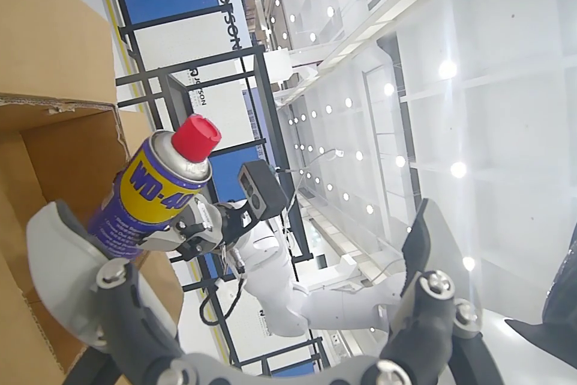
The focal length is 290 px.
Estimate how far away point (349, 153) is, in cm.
688.2
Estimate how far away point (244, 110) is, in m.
3.043
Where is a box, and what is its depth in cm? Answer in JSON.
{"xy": [49, 98], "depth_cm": 27.7}
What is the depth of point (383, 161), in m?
6.174
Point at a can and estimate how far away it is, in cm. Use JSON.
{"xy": [169, 168], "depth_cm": 23.0}
